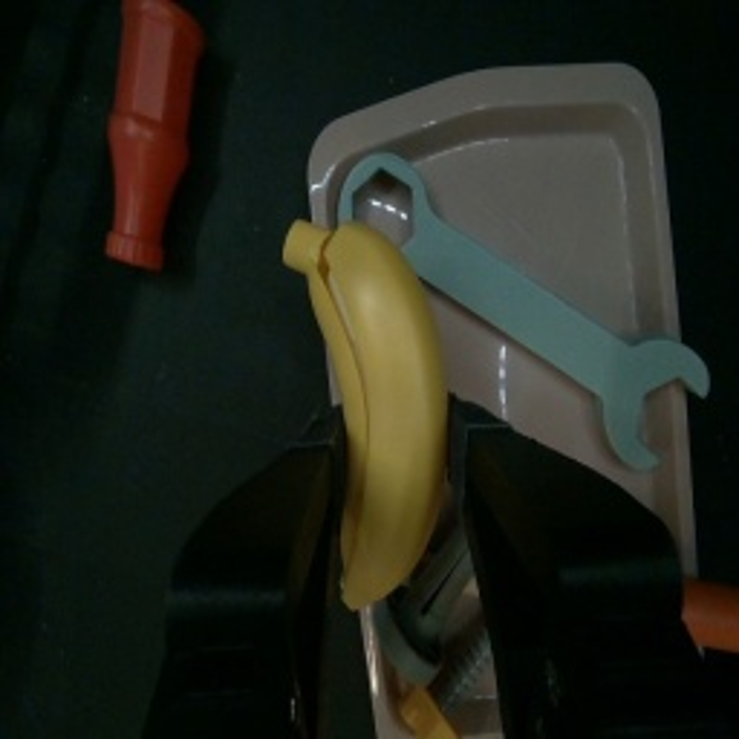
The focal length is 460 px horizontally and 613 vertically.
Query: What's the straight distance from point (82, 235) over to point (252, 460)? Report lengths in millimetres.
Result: roughly 105 millimetres
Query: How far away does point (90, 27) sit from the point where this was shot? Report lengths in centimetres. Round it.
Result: roughly 19 centimetres
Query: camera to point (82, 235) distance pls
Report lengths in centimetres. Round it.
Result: roughly 20 centimetres
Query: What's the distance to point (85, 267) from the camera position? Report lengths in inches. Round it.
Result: roughly 8 inches
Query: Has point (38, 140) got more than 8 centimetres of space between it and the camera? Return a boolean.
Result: true
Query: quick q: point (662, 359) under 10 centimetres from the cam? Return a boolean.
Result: false
